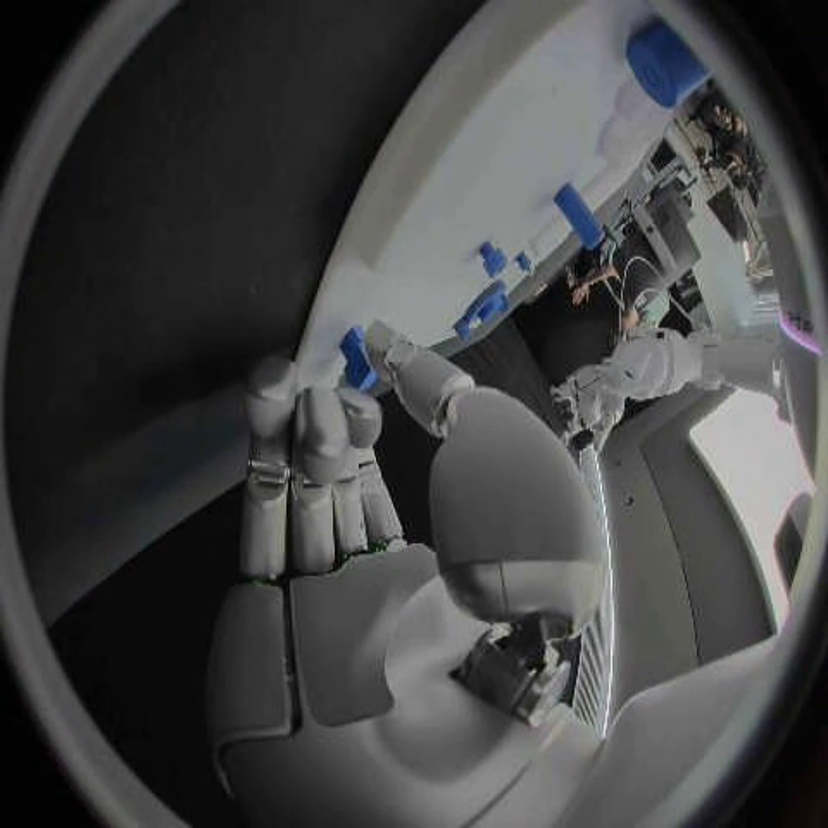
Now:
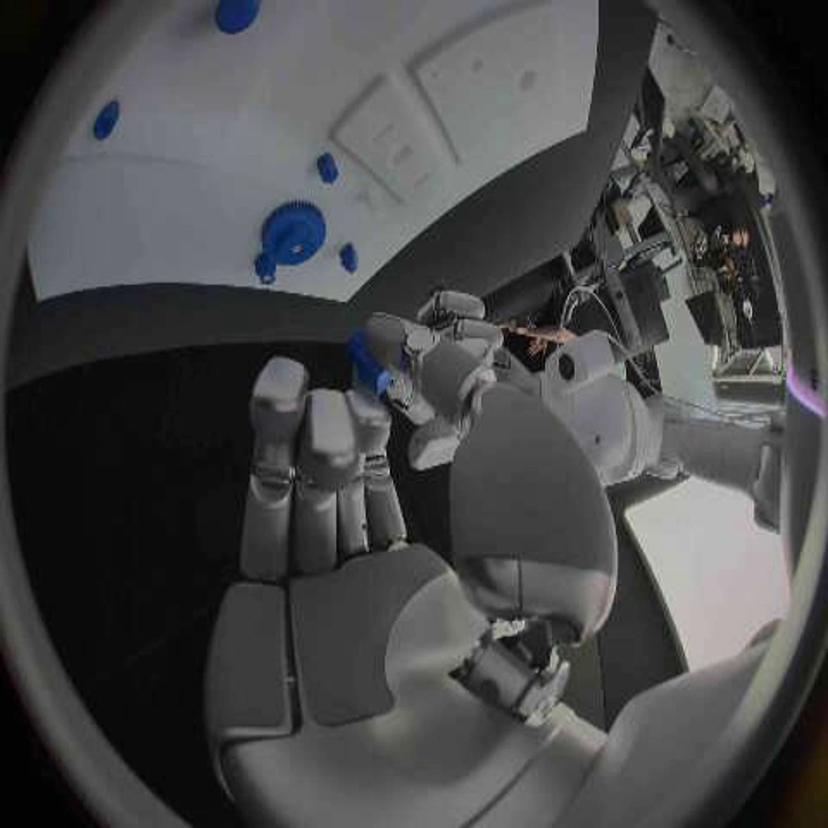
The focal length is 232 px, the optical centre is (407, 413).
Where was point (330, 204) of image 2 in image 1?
[506, 275]
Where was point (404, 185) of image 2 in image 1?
[545, 251]
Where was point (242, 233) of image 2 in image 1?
[460, 309]
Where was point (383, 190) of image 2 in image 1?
[533, 256]
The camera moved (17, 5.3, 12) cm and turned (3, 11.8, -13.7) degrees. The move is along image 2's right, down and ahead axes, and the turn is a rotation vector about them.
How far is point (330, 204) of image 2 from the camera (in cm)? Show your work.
Same point in image 1: (506, 275)
Lens distortion: too large to triangulate
Estimated depth ≈ 17.4 cm
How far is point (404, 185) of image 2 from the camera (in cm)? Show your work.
Same point in image 1: (545, 251)
Lens distortion: too large to triangulate
Estimated depth ≈ 18.0 cm
